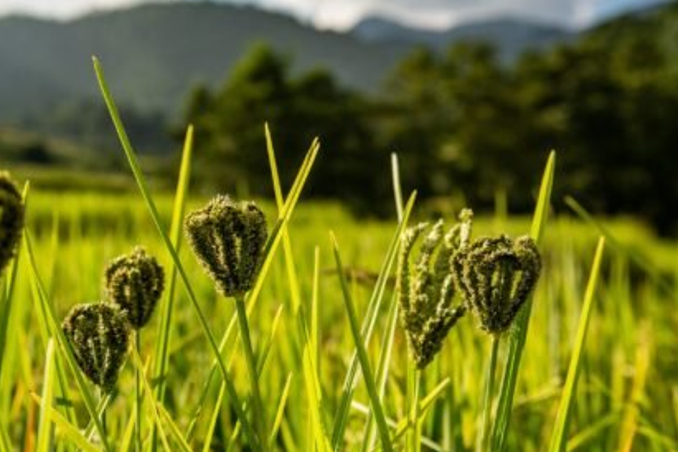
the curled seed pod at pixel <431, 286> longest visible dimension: 85 mm.
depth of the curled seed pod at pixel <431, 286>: 632 mm.
